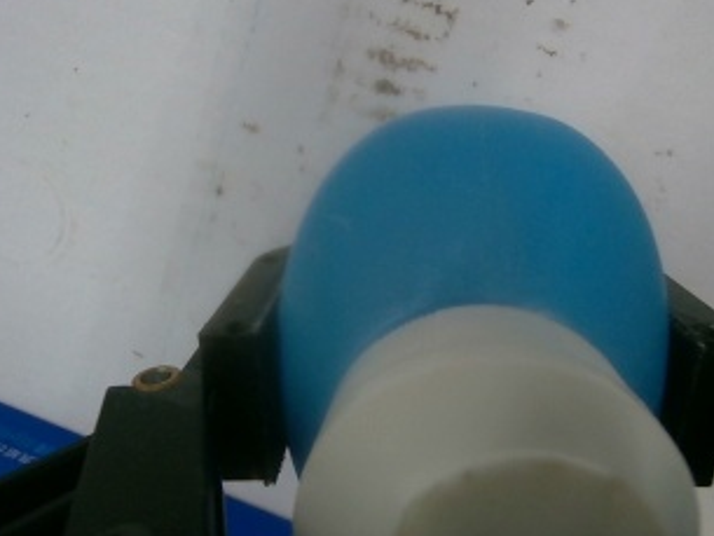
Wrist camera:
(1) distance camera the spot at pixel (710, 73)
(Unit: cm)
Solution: around 18.8 centimetres
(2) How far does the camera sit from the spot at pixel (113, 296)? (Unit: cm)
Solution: around 25.2 centimetres
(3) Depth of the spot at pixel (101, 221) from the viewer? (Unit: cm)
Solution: around 24.2 centimetres
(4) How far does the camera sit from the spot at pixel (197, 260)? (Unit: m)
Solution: around 0.240 metres
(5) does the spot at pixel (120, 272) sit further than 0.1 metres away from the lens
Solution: yep
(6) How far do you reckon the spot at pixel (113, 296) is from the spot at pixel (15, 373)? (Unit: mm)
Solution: around 73 millimetres
